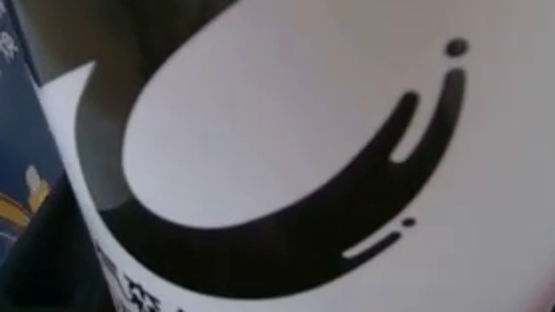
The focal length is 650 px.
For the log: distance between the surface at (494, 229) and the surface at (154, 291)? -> about 3.6 centimeters
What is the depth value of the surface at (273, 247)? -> about 6.2 centimeters
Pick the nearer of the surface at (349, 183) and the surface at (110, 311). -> the surface at (349, 183)
